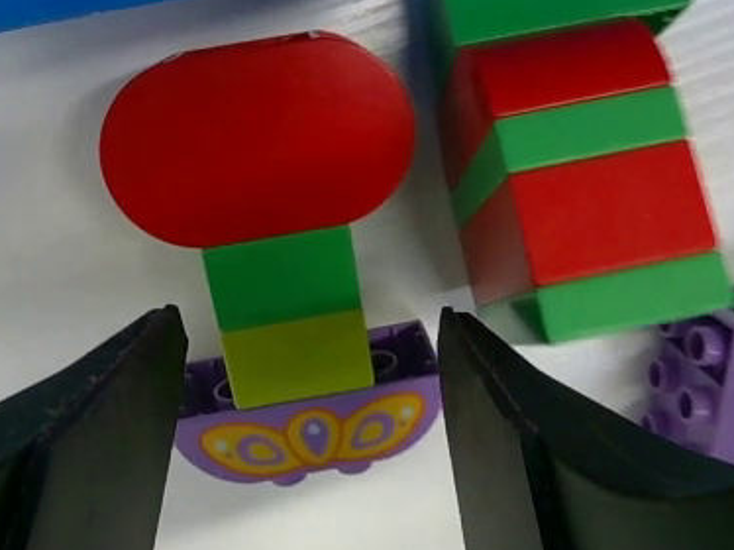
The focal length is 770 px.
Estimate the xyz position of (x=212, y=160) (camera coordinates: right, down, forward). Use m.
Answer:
(-0.031, -0.023, 0.152)

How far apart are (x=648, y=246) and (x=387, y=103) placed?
5.7cm

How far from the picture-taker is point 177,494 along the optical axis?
0.211 m

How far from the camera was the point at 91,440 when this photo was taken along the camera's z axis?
0.320 ft

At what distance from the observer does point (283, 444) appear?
0.175 m

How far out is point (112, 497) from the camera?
0.352 ft

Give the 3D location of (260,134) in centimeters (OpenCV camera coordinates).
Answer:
(-2.1, -2.8, 15.1)

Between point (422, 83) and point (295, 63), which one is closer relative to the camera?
point (295, 63)

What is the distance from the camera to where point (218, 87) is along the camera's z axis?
147 mm

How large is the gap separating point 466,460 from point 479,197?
0.181 ft

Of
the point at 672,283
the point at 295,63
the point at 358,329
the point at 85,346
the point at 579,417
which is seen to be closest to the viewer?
the point at 579,417

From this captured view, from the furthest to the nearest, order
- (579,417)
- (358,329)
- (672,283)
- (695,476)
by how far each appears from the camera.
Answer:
(358,329)
(672,283)
(579,417)
(695,476)

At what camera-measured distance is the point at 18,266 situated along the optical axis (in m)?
0.185

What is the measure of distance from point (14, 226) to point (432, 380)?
0.346 feet

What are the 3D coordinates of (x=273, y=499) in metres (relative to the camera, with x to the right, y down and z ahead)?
(-0.026, 0.062, 0.214)

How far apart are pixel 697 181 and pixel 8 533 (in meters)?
0.111

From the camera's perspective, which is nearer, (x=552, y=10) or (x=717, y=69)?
(x=552, y=10)

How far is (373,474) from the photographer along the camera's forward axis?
0.215 meters

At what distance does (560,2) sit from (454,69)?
24mm

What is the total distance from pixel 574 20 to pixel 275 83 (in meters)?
0.057

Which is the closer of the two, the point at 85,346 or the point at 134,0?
the point at 134,0

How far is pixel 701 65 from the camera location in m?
0.186

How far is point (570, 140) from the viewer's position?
0.420ft
